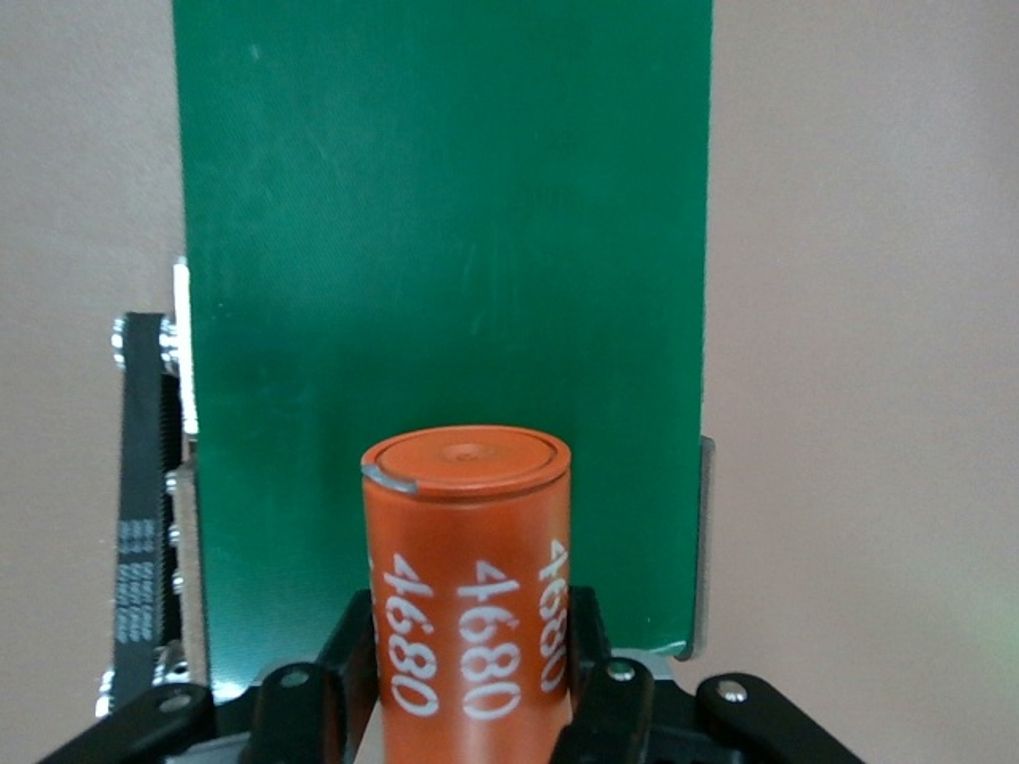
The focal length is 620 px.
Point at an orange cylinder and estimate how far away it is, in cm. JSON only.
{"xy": [465, 502], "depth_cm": 11.8}
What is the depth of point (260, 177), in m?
0.159
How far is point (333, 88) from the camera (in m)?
0.161
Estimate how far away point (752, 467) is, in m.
0.290
